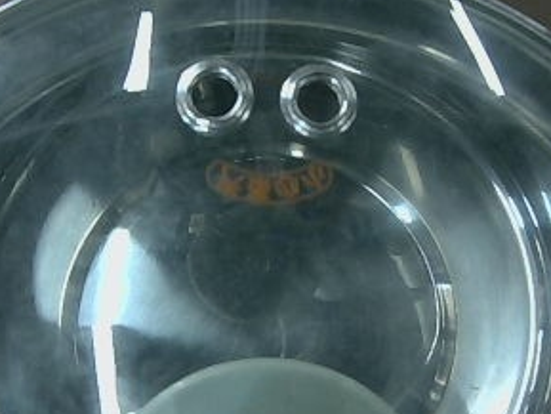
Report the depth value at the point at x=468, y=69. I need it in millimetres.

about 203 millimetres

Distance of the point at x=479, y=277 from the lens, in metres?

about 0.238 metres

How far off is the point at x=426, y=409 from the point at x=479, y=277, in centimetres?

about 4.4 centimetres

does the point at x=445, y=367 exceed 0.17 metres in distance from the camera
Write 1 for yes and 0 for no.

1

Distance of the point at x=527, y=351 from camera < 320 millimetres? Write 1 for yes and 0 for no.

1

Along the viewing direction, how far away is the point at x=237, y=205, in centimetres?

about 23.4 centimetres

